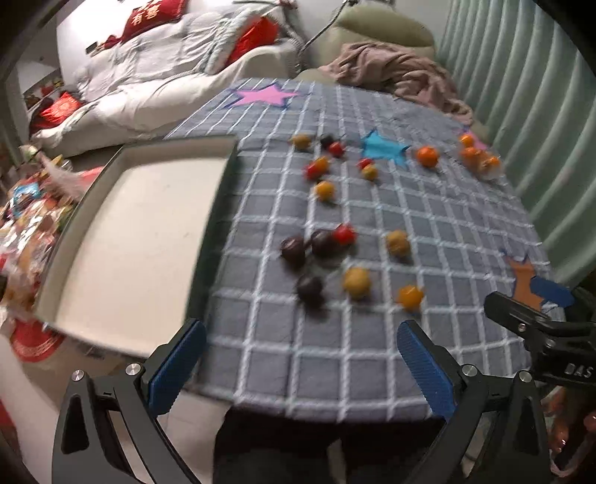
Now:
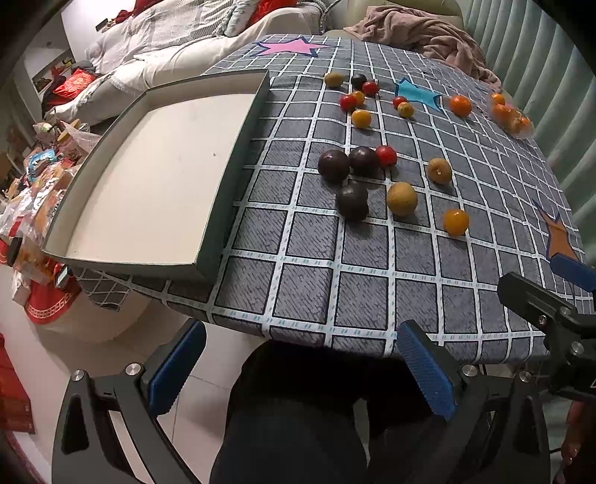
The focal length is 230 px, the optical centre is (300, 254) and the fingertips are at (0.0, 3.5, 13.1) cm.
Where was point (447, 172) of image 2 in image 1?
[404, 246]
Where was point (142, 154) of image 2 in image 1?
[120, 222]
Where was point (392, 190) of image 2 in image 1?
[347, 276]
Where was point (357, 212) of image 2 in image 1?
[314, 300]
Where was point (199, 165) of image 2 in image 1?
[173, 244]
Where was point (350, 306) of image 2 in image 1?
[308, 383]
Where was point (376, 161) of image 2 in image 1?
[335, 243]
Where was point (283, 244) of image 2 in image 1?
[249, 330]
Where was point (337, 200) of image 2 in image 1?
[297, 287]
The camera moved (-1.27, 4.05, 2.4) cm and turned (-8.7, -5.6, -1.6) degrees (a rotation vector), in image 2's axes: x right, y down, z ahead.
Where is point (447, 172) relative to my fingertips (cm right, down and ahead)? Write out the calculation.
Match in image 1: (404, 246)
Lens distortion: too large to triangulate
Estimated depth ≈ 17.4 cm
Right of the camera ≈ 13.7 cm
Down from the camera ≈ -7.7 cm
From the fingertips = (right, down, depth) - fingertips = (13.7, -7.7, 17.4) - (0.0, 3.5, 13.1) = (13.7, -11.2, 4.3) cm
If I closed now, would that point be between the fingertips? no
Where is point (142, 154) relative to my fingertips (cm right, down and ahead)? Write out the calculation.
Match in image 1: (120, 222)
Lens distortion: too large to triangulate
Estimated depth ≈ 20.6 cm
Right of the camera ≈ -18.8 cm
Down from the camera ≈ -11.9 cm
From the fingertips = (right, down, depth) - fingertips = (-18.8, -11.9, 20.6) - (0.0, 3.5, 13.1) = (-18.8, -15.4, 7.5) cm
If I closed now, would that point be between the fingertips? no
